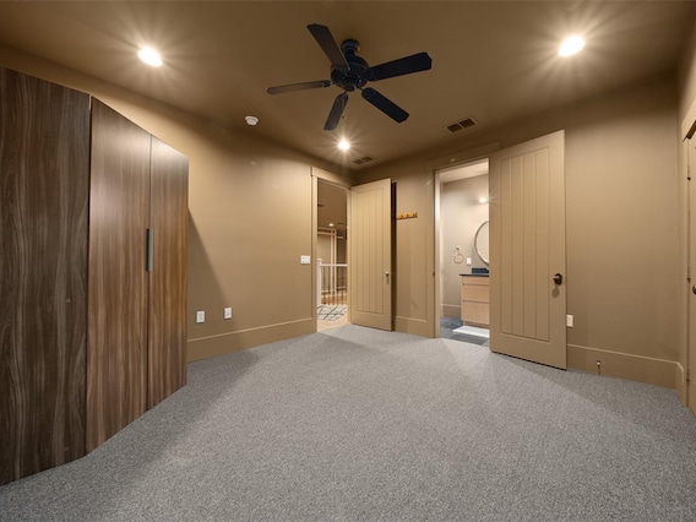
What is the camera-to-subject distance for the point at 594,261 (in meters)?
2.68

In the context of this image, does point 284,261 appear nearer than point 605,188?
No

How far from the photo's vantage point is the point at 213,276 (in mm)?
3181

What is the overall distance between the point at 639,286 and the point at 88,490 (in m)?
4.08

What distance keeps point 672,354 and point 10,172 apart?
467 centimetres

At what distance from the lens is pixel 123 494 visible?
1244 mm

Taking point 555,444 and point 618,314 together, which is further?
point 618,314

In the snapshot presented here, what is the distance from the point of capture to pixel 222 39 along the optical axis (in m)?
2.06

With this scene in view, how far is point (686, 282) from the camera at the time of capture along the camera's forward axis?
6.98 ft

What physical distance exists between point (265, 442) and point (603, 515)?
1.60 m

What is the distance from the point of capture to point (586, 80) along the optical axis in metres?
2.45

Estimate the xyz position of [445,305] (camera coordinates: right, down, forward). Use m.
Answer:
(1.99, 0.91, 5.64)

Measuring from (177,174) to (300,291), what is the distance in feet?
7.23

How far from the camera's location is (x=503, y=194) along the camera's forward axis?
3.19 metres

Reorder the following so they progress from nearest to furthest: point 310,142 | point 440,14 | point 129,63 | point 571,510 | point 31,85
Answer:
point 571,510 < point 31,85 < point 440,14 < point 129,63 < point 310,142

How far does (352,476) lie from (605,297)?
285cm

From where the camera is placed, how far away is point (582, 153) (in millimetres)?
2759

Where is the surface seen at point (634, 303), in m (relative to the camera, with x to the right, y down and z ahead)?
(2.60, 0.38, 2.49)

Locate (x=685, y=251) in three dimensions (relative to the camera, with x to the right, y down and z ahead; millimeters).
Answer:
(2629, -73, 2128)

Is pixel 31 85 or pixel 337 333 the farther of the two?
pixel 337 333

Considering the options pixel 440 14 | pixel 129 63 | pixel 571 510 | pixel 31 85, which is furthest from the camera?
pixel 129 63

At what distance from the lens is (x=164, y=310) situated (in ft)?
7.18

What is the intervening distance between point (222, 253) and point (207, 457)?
2.24 m
